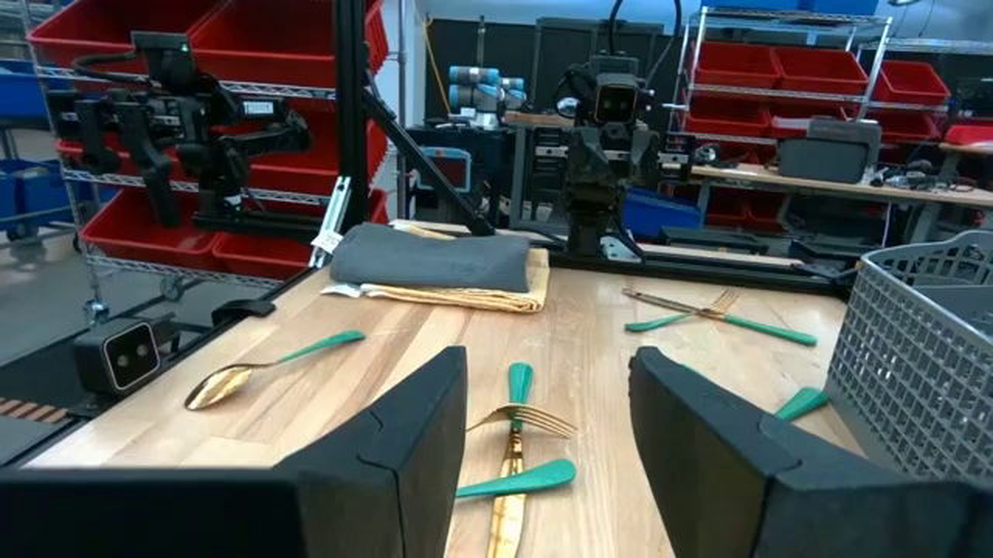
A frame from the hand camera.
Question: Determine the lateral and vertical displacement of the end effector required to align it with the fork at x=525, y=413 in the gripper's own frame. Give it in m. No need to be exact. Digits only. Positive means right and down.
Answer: 0.01, 0.17

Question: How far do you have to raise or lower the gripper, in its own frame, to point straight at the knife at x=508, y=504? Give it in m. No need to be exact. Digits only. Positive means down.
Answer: 0.18

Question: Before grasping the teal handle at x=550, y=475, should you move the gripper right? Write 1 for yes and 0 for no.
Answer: 1

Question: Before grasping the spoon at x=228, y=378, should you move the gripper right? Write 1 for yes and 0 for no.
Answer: 0

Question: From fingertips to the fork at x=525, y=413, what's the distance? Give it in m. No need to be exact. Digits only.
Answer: 0.29

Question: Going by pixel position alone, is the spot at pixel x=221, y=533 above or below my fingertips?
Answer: below

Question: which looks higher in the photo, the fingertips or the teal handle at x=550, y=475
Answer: the fingertips

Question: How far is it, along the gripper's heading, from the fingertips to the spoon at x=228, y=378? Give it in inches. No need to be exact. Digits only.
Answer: 10

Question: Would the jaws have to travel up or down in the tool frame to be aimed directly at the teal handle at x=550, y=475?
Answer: down

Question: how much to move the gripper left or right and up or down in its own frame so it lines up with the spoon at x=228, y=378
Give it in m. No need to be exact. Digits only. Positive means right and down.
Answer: -0.23, 0.16

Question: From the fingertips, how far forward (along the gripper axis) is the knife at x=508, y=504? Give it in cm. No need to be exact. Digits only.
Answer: 15

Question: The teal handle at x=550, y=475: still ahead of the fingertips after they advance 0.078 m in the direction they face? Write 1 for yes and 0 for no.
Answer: 1

